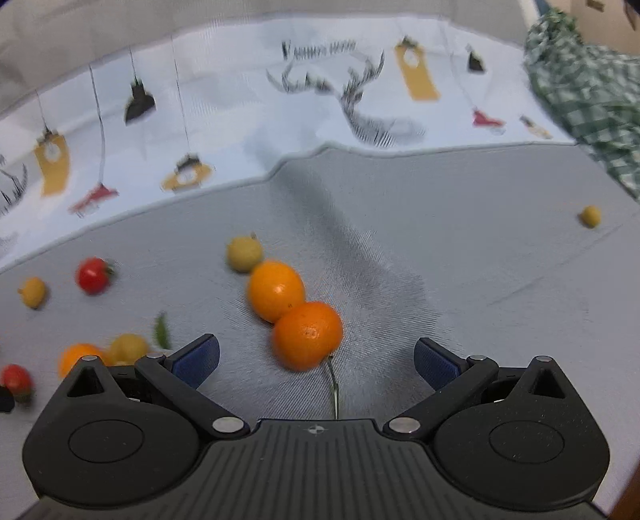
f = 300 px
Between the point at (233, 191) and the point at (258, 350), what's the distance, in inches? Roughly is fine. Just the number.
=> 7
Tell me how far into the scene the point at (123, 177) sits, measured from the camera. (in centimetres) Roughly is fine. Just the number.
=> 32
